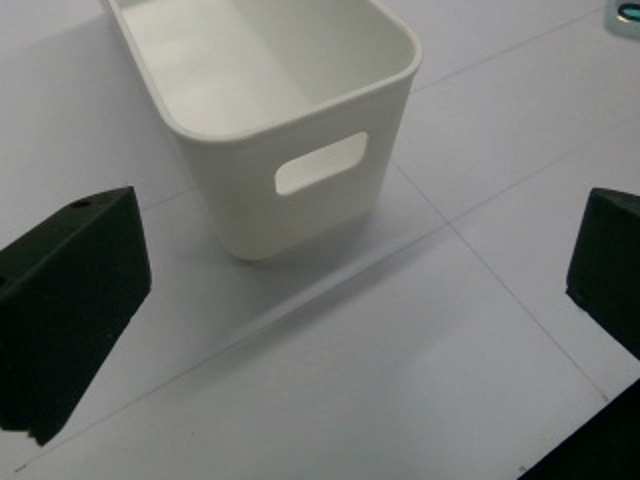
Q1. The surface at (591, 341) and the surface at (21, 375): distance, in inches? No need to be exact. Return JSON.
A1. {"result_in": 9}

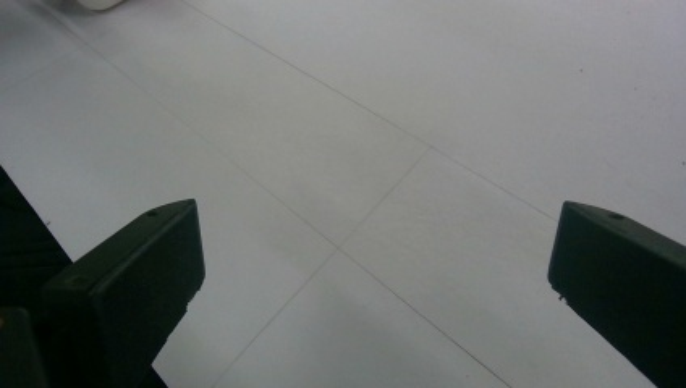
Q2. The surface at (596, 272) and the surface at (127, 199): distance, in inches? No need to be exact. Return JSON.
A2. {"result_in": 10}

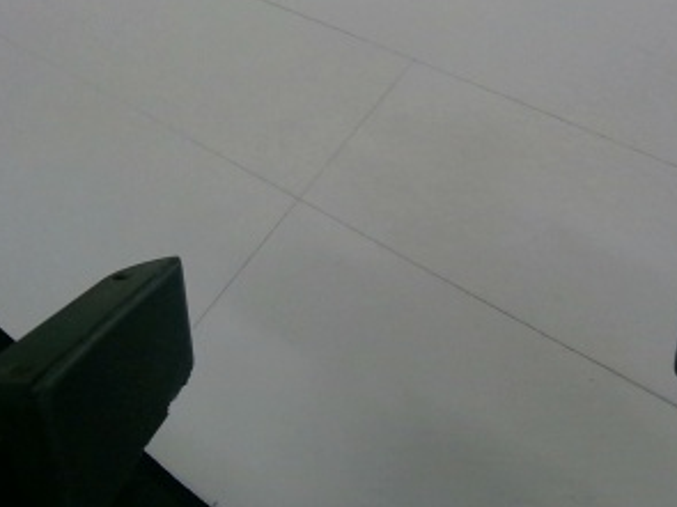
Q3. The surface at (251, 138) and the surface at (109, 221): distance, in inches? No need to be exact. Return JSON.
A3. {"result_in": 3}

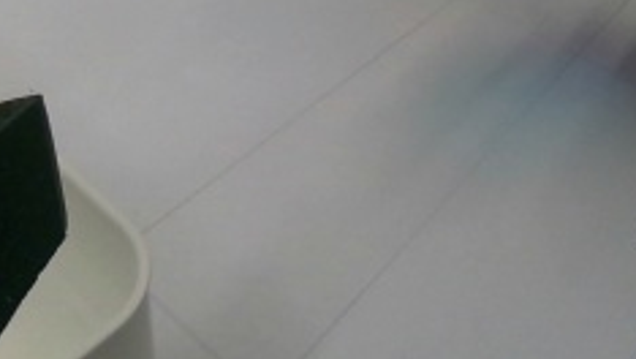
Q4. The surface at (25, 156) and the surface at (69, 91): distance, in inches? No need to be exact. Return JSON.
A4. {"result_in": 10}

